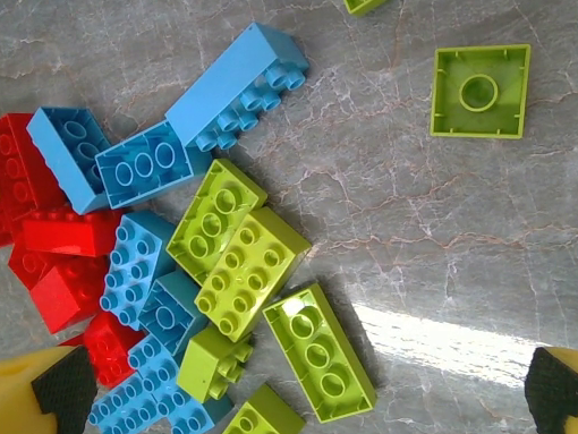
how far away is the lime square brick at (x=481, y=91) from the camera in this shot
16.2 centimeters

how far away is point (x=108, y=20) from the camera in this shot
25.9 centimeters

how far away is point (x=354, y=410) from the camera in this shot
21.6 centimeters

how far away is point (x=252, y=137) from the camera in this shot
22.7 centimeters

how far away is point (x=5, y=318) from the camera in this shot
36.9 centimeters

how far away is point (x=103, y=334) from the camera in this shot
28.4 centimeters

